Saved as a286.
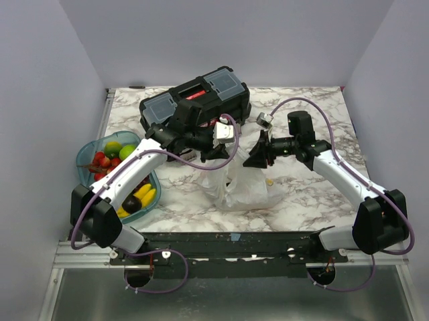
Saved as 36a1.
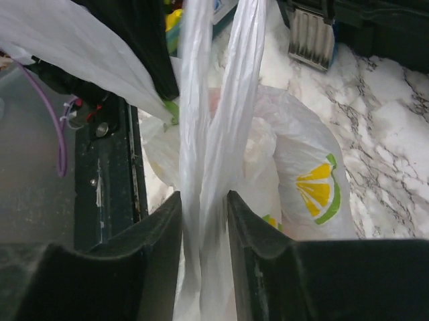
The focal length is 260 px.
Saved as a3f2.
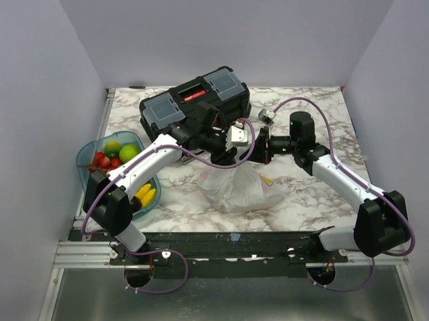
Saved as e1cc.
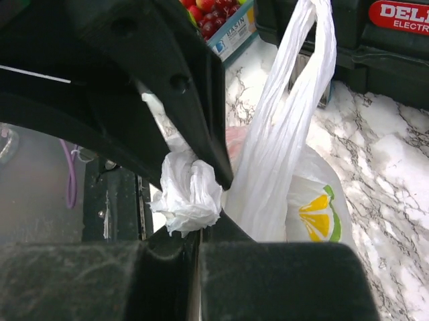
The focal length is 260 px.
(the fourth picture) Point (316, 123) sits 14.4 inches from the camera.
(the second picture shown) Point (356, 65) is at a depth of 13.1 inches.
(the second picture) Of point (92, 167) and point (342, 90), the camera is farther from point (92, 167).
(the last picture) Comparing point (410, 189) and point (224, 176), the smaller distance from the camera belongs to point (224, 176).
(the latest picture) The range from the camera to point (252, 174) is 6.2 inches.
